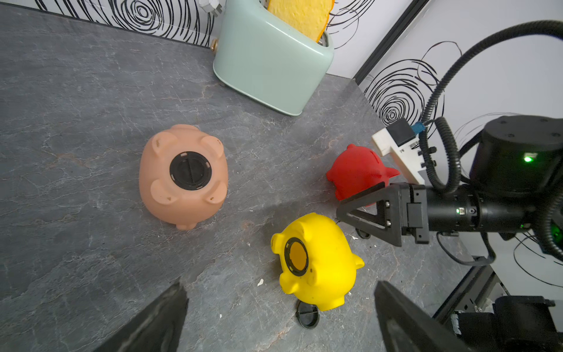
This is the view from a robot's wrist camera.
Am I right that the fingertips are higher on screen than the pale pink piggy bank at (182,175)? No.
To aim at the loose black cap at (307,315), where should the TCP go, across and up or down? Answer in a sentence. I'd say 4.2 centimetres right and 21.7 centimetres down.
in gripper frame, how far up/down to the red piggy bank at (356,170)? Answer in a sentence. It's 7.4 centimetres down in the gripper's frame.
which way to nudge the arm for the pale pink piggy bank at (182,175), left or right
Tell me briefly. Left, as far as I can tell.
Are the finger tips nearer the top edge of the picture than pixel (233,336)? Yes.
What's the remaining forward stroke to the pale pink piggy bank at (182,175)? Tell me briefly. Around 13.5 centimetres to go.
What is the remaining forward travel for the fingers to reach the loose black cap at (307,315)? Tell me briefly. Roughly 11.4 centimetres.
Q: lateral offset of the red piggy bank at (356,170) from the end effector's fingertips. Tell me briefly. Approximately 15.0 centimetres right.
